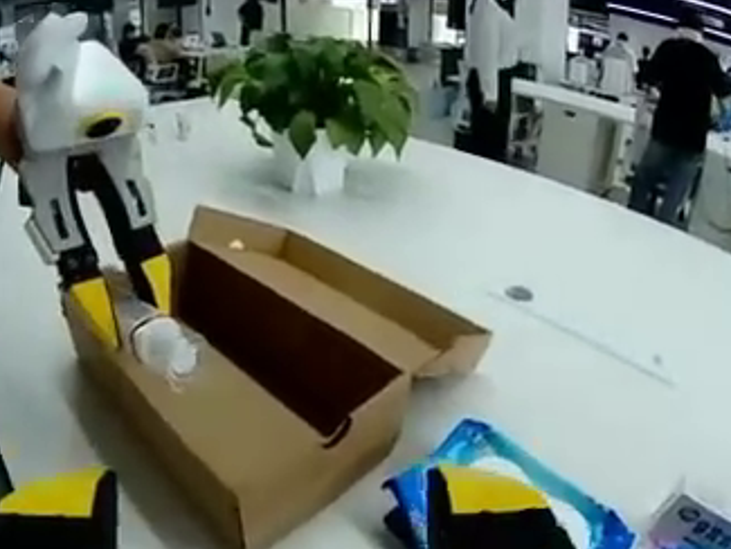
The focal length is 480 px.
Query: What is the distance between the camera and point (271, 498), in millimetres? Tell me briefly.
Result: Somewhere near 249 millimeters.
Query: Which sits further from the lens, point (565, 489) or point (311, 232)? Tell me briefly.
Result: Looks like point (311, 232).
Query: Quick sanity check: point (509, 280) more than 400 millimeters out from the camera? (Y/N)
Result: Y.
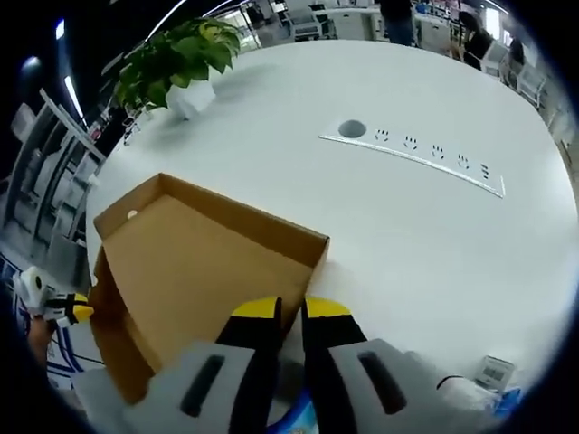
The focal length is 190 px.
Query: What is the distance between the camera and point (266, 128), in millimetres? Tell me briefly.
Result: Somewhere near 303 millimeters.
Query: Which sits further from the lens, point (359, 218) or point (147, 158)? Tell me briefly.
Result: Looks like point (147, 158).
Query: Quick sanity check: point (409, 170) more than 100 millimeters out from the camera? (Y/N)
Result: Y.
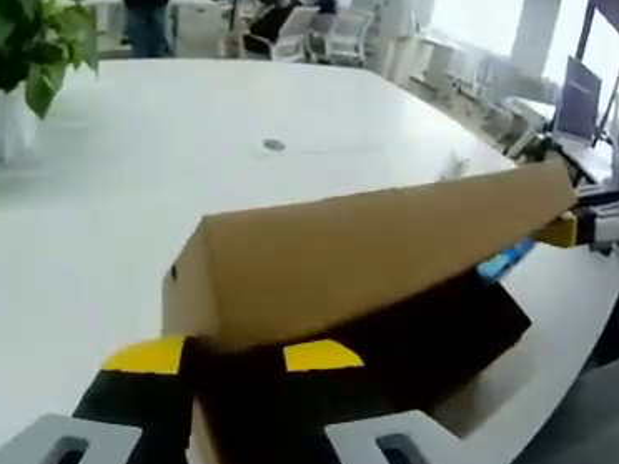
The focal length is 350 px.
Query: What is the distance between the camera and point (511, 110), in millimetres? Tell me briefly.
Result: Somewhere near 2241 millimeters.
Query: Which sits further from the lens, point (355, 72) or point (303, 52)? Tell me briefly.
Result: Looks like point (303, 52).
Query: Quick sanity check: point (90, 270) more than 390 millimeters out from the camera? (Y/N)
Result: N.
